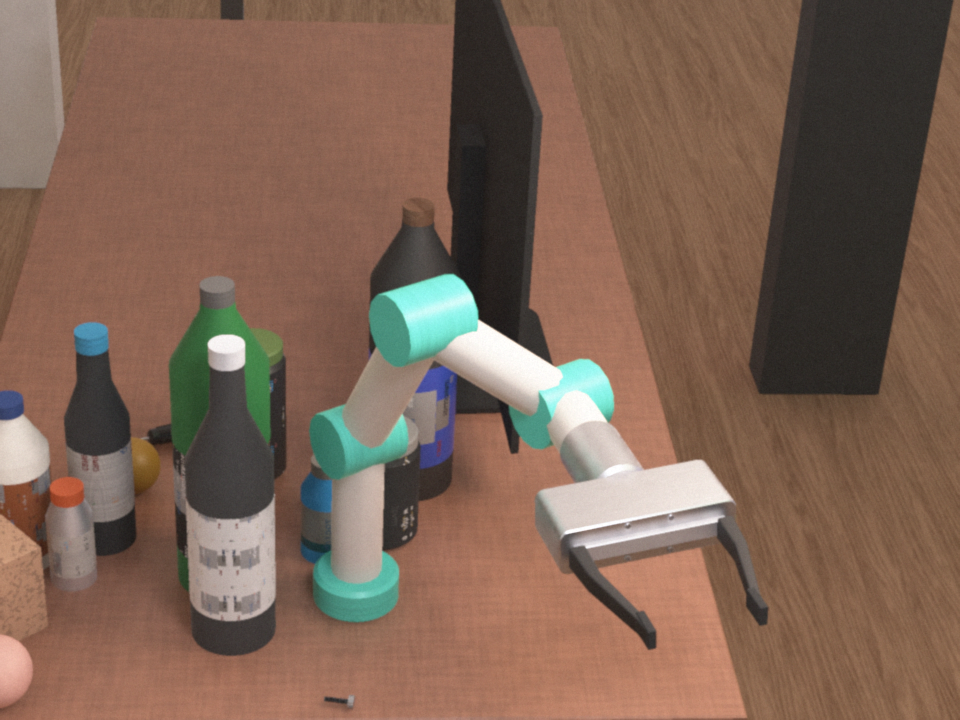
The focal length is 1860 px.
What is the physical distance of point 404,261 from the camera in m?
1.75

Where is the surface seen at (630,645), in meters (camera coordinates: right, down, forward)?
(0.137, 0.260, 1.694)

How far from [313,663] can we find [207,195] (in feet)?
3.08

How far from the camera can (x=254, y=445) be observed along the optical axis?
1566mm

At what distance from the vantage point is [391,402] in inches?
61.06

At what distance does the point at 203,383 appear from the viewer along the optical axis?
5.242 feet

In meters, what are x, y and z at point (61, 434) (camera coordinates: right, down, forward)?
(-0.437, 0.078, 1.939)

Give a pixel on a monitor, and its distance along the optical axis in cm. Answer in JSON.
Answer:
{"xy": [494, 186], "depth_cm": 189.1}

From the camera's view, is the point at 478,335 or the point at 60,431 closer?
the point at 478,335

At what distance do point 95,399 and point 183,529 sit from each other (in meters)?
0.14

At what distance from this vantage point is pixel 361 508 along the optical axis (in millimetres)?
1651

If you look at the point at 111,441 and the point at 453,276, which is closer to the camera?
the point at 453,276

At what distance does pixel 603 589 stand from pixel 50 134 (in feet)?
8.94

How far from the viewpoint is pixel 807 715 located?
2.59 m

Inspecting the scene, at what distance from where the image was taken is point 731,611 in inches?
109.39

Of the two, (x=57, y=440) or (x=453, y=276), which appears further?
(x=57, y=440)

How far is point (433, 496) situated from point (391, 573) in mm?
177

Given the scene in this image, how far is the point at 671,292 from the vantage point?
3611 mm
